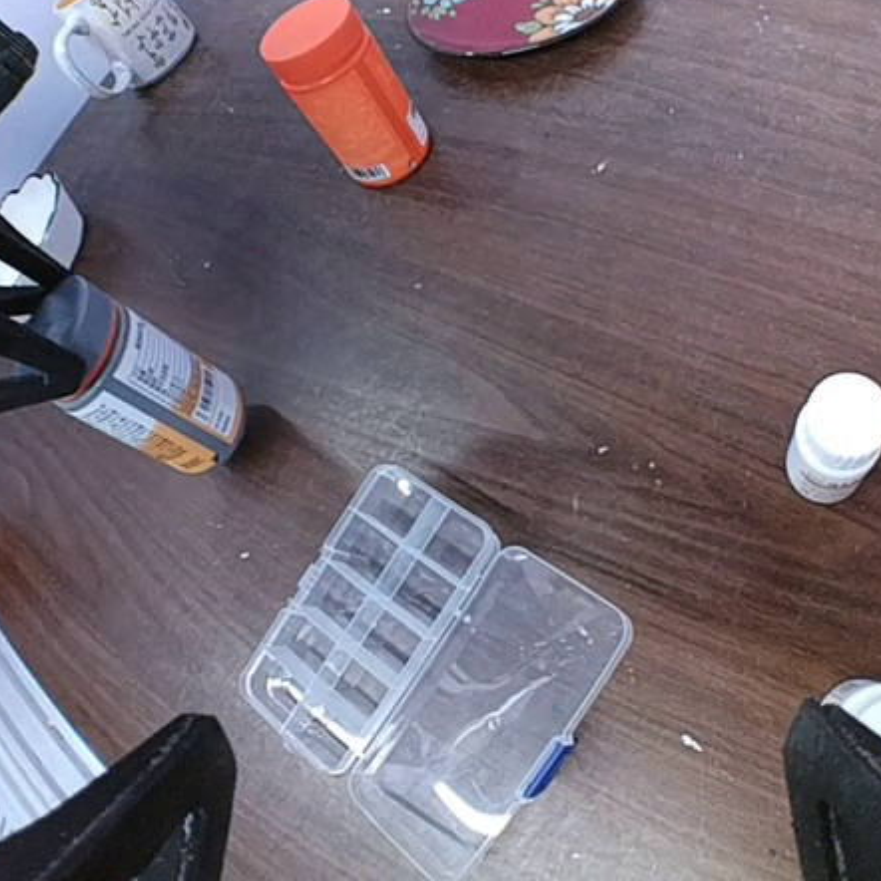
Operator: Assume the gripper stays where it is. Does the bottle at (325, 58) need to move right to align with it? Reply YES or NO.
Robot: YES
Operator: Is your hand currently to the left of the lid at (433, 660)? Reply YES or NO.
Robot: NO
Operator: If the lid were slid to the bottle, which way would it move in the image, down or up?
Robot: Up
